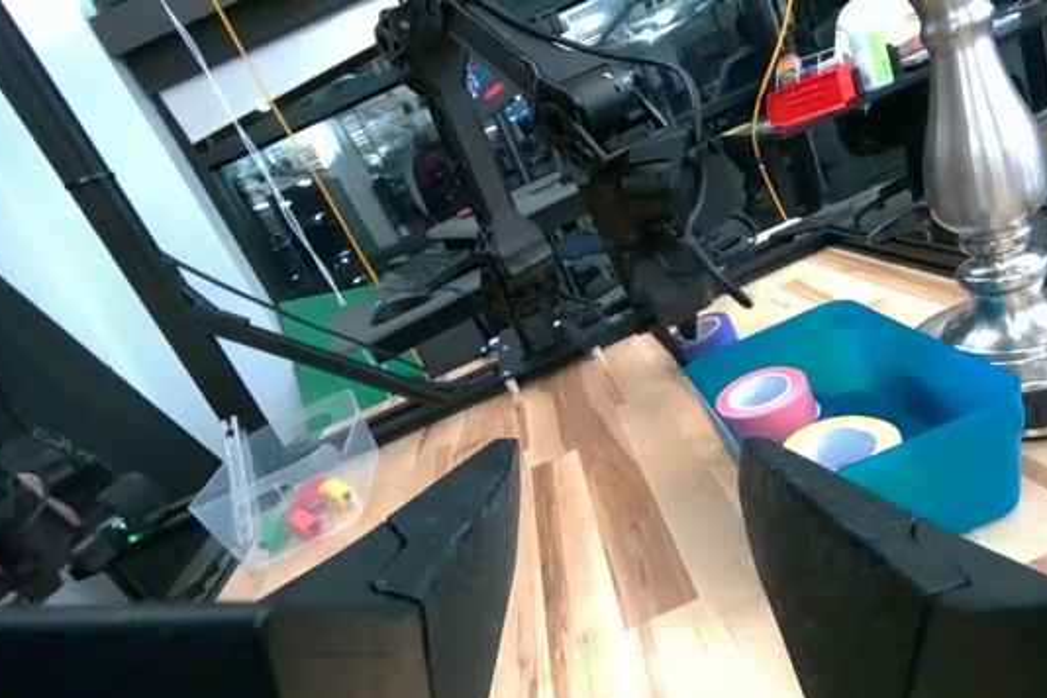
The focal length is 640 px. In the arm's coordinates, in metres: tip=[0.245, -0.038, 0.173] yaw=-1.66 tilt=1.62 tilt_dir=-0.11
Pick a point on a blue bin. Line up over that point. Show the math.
Blue bin: pixel (887, 373)
Where the gripper would land: below the image
Offset right in the image ≈ 0.141 m
Offset up in the image ≈ 0.297 m
Image right, in the arm's axes = (cos(yaw), sin(yaw)) = (cos(-1.66), sin(-1.66)) = (-0.089, -0.996)
Image up, in the arm's axes = (-sin(yaw), cos(yaw)) = (0.996, -0.089)
Move = offset right × image right + offset up × image up = 0.141 × (-0.089, -0.996) + 0.297 × (0.996, -0.089) = (0.283, -0.167) m
Target = tip + move = (0.245, -0.038) + (0.283, -0.167) = (0.528, -0.205) m
Length of the move = √(0.283² + (-0.167)²) = 0.329 m
Lined up before moving (within 0.02 m)? 0.329 ≥ 0.02, so no
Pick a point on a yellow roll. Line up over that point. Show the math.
Yellow roll: pixel (838, 440)
Where the gripper would land: below the image
Offset right in the image ≈ 0.079 m
Offset up in the image ≈ 0.209 m
Image right, in the arm's axes = (cos(yaw), sin(yaw)) = (cos(-1.66), sin(-1.66)) = (-0.089, -0.996)
Image up, in the arm's axes = (-sin(yaw), cos(yaw)) = (0.996, -0.089)
Move = offset right × image right + offset up × image up = 0.079 × (-0.089, -0.996) + 0.209 × (0.996, -0.089) = (0.201, -0.097) m
Target = tip + move = (0.245, -0.038) + (0.201, -0.097) = (0.446, -0.135) m
Length of the move = √(0.201² + (-0.097)²) = 0.223 m
Lined up before moving (within 0.02 m)? 0.223 ≥ 0.02, so no
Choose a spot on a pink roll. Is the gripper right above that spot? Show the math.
Pink roll: pixel (765, 404)
Where the gripper would land: below the image
Offset right in the image ≈ 0.053 m
Offset up in the image ≈ 0.235 m
Image right, in the arm's axes = (cos(yaw), sin(yaw)) = (cos(-1.66), sin(-1.66)) = (-0.089, -0.996)
Image up, in the arm's axes = (-sin(yaw), cos(yaw)) = (0.996, -0.089)
Move = offset right × image right + offset up × image up = 0.053 × (-0.089, -0.996) + 0.235 × (0.996, -0.089) = (0.229, -0.074) m
Target = tip + move = (0.245, -0.038) + (0.229, -0.074) = (0.474, -0.112) m
Length of the move = √(0.229² + (-0.074)²) = 0.241 m
Lined up (within 0.02 m)? 0.241 ≥ 0.02, so no
